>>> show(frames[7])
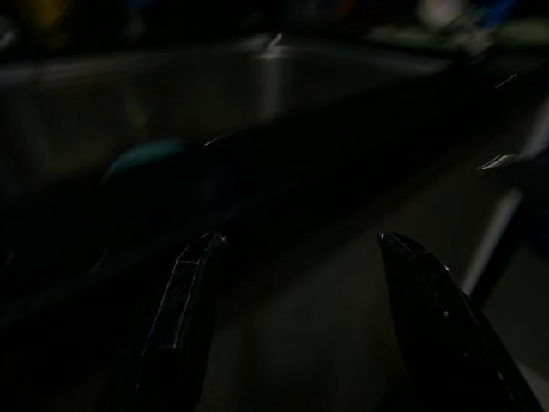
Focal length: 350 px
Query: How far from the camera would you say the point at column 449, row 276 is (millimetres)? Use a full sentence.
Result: The point at column 449, row 276 is at a depth of 85 millimeters.
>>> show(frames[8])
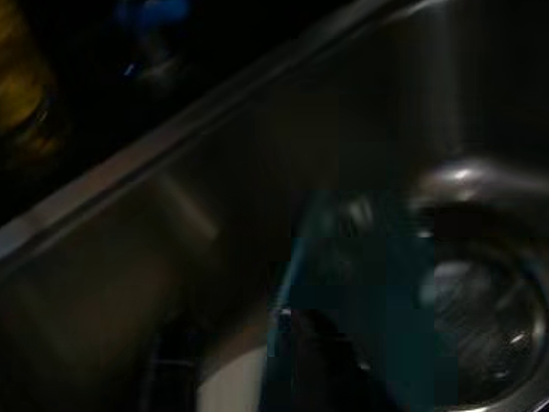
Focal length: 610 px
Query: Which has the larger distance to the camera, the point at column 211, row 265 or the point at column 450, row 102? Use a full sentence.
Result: Checking the point at column 211, row 265 against the point at column 450, row 102, the farther from the camera turns out to be the point at column 450, row 102.
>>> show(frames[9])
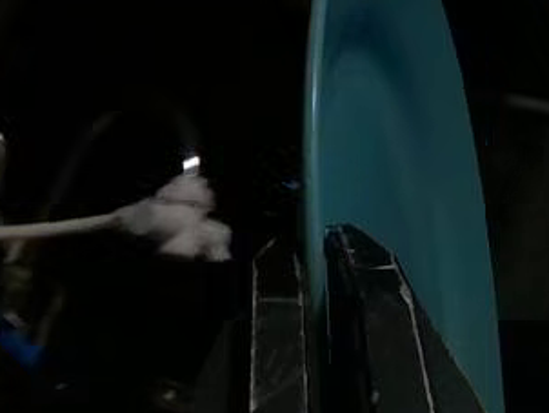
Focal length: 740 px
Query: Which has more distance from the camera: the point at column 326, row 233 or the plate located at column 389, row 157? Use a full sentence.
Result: Of the plate located at column 389, row 157 and the point at column 326, row 233, the one sitting further away is the plate located at column 389, row 157.
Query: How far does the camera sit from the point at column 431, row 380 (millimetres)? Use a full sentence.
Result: In this image, the depth of the point at column 431, row 380 is roughly 78 millimeters.
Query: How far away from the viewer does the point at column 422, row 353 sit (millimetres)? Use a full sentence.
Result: The point at column 422, row 353 is at a depth of 81 millimeters.
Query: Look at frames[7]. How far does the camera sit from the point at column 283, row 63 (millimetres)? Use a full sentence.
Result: The distance from the camera to the point at column 283, row 63 is 632 millimeters.
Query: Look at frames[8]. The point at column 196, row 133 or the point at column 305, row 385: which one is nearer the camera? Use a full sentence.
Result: Depth-wise, of the point at column 196, row 133 and the point at column 305, row 385, the nearer is the point at column 305, row 385.
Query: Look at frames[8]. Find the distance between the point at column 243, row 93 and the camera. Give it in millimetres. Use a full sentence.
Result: The point at column 243, row 93 lies at roughly 434 millimeters from the camera.
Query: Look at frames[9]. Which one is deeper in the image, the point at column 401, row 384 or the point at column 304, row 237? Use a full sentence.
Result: Depth comparison of the point at column 304, row 237 and the point at column 401, row 384: the farther is the point at column 304, row 237.
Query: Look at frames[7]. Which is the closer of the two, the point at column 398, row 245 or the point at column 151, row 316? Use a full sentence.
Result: Weighing the point at column 398, row 245 against the point at column 151, row 316 for camera distance, the nearer is the point at column 151, row 316.
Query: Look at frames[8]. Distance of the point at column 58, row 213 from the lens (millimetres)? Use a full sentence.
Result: Measured from the camera, the point at column 58, row 213 is 363 millimeters away.
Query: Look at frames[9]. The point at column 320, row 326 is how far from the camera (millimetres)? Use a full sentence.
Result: From the lens, the point at column 320, row 326 is about 88 millimeters away.
